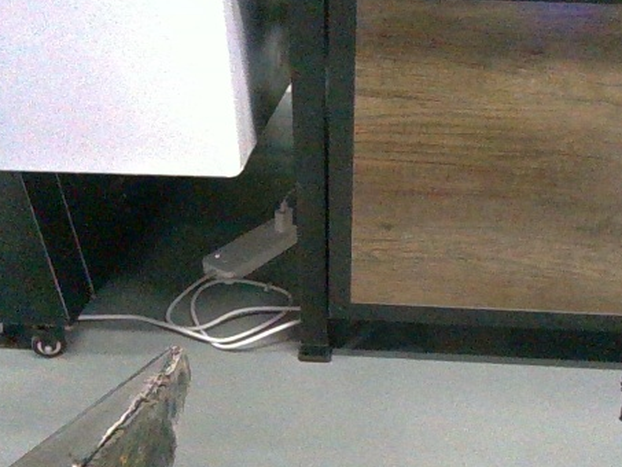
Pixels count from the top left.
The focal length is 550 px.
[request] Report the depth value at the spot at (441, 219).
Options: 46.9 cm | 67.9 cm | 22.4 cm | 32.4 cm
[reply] 67.9 cm
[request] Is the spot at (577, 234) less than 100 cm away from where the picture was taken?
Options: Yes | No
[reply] Yes
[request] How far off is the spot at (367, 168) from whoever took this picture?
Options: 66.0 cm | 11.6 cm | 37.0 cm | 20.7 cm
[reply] 66.0 cm
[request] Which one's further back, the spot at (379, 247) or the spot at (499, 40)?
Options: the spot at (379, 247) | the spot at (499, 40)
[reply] the spot at (379, 247)
